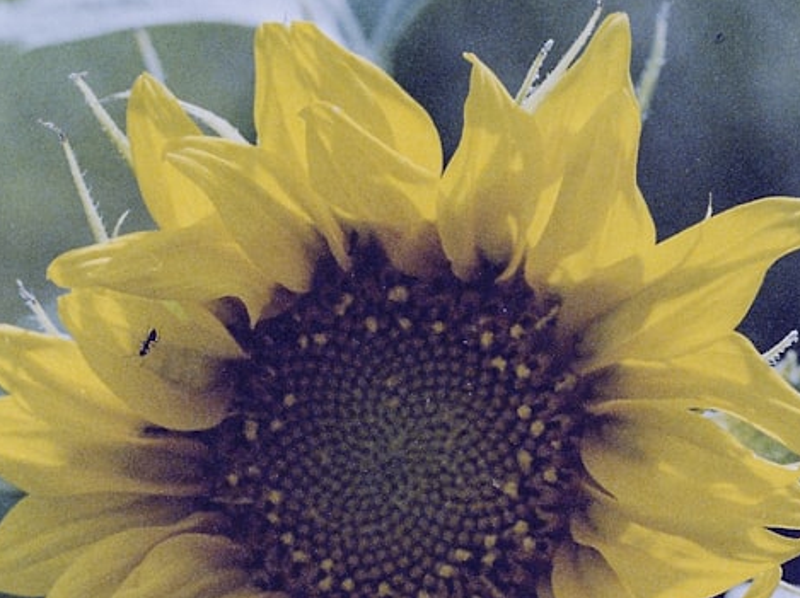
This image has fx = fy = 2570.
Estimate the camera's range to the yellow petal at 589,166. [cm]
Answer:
38.7 cm
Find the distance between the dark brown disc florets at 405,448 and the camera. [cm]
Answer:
42.8 cm
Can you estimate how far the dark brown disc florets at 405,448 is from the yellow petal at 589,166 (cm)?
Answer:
6.6 cm
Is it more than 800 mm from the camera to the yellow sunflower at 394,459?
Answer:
no
